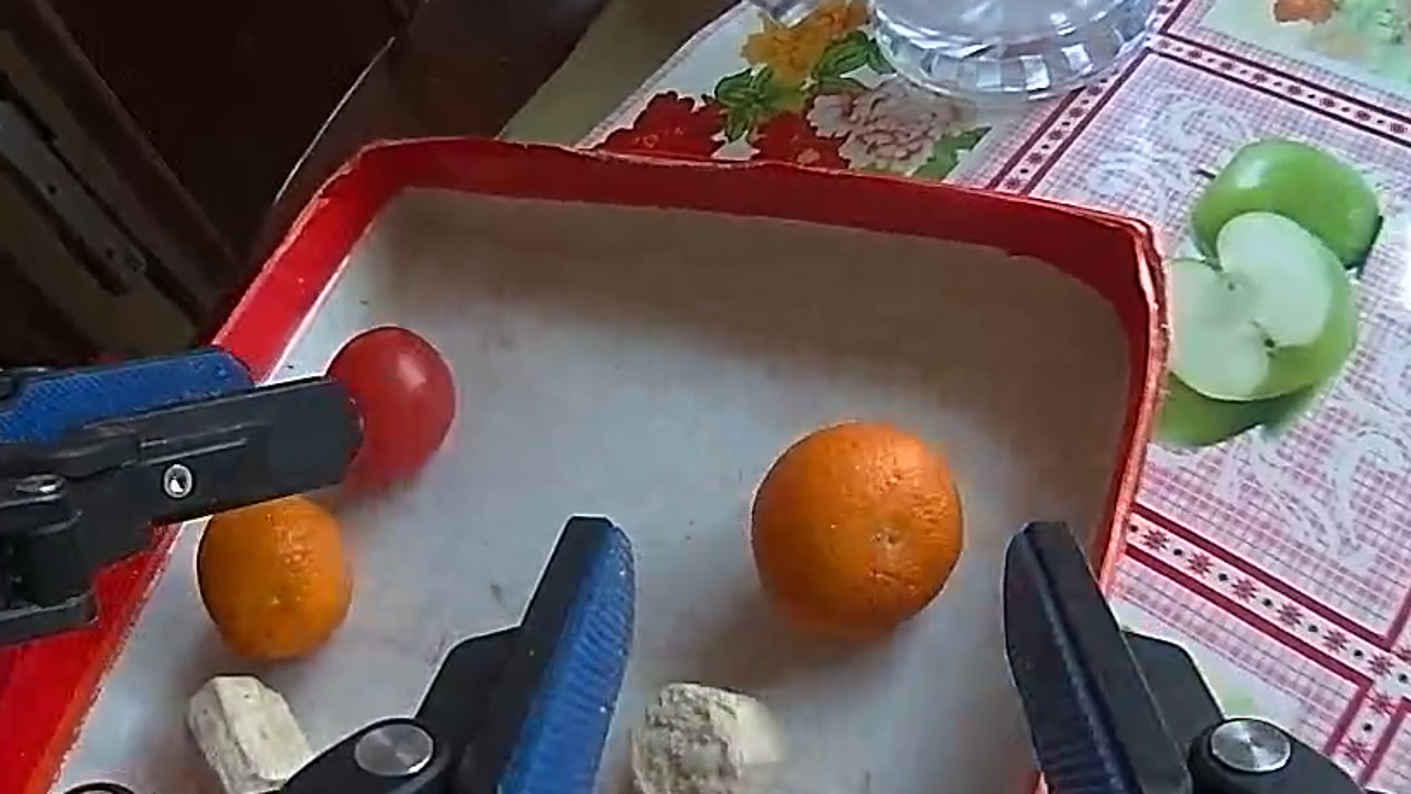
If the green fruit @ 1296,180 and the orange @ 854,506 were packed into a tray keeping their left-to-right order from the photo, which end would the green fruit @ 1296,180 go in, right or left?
right
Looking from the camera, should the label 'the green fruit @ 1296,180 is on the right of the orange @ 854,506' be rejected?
no
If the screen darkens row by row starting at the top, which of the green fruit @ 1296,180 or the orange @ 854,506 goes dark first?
the green fruit
